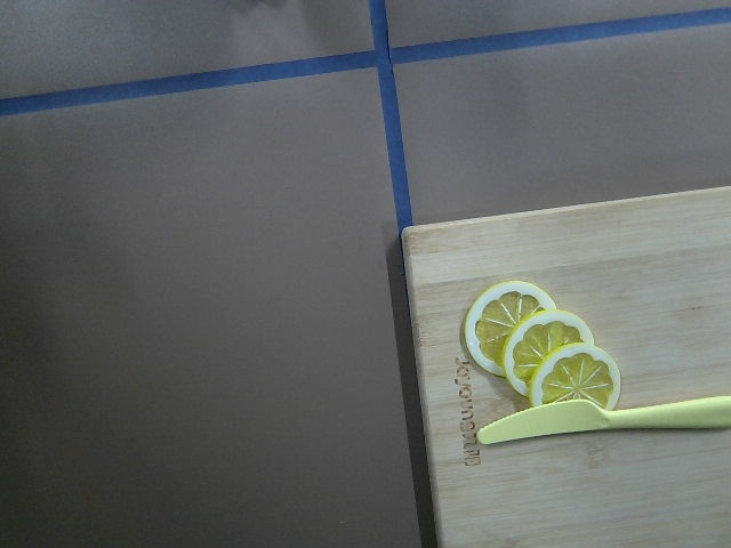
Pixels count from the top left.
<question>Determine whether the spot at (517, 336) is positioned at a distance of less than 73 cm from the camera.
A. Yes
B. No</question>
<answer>A</answer>
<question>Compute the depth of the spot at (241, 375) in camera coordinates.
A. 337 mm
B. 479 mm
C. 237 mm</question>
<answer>A</answer>
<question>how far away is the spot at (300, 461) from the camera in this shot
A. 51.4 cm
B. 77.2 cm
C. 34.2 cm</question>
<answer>C</answer>
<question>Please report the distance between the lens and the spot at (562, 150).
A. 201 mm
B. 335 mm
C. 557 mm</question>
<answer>B</answer>
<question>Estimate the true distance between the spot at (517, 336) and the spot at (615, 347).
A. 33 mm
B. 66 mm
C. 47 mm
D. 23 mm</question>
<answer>B</answer>
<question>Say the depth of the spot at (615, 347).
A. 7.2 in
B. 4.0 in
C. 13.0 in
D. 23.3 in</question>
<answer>C</answer>
